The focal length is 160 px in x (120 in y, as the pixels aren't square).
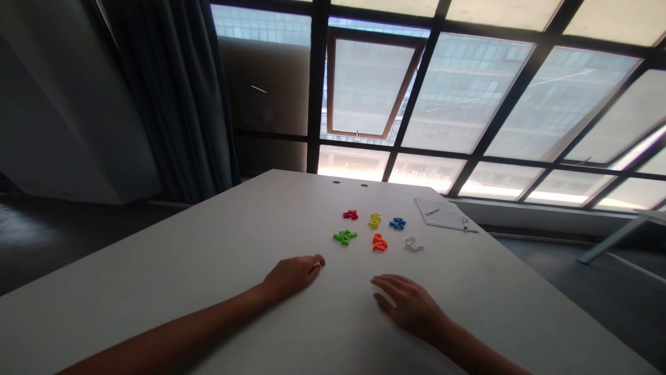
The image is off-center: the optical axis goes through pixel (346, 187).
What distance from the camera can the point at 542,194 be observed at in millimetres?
1979

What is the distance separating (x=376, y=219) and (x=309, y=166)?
1290mm

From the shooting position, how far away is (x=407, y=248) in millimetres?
539

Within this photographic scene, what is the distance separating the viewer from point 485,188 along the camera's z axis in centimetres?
199.1

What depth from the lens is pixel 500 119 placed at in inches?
56.81

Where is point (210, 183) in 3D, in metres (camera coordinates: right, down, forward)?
(-1.430, -0.053, 1.717)

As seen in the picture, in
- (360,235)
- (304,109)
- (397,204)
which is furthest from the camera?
(304,109)

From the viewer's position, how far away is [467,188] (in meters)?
1.928

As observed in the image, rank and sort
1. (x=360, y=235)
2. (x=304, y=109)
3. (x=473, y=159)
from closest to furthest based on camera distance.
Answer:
(x=360, y=235) < (x=304, y=109) < (x=473, y=159)

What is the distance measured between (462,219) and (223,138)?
2.020 meters

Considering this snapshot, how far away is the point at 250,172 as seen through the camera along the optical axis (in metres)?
1.899

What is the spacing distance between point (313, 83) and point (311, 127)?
0.443 metres

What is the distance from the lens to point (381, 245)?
528 mm

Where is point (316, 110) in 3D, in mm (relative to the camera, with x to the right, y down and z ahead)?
(-261, -907, 1445)

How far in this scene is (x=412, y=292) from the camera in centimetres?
31.0

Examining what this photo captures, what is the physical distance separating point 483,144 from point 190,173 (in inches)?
114.66

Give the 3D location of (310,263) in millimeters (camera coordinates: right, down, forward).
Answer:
(-88, 250, 402)

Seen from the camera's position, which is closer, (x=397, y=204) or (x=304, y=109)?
(x=397, y=204)

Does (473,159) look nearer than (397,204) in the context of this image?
No

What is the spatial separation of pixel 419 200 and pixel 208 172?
1.986 metres

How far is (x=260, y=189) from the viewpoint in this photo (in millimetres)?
846

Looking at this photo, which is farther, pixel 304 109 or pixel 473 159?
pixel 473 159

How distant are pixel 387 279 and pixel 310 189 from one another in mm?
681
